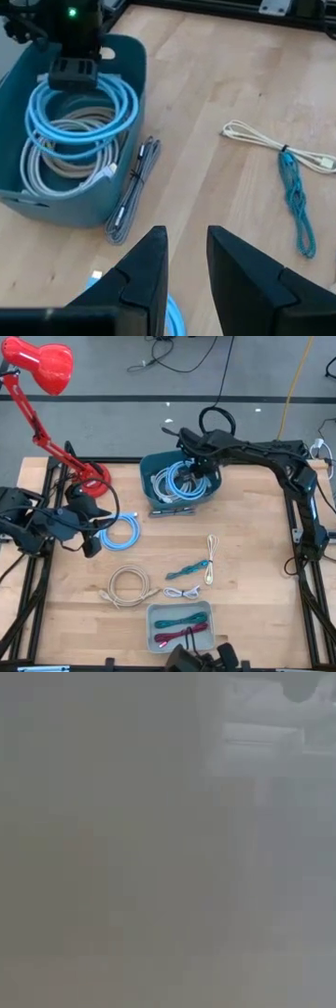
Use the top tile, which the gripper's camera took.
**Along the approach axis only, how far from the fingertips to the pale beige coil @ (64, 167)? Report lengths in cm.**
35.2

**Is the pale beige coil @ (64, 167) right of the gripper or left of it?**
left

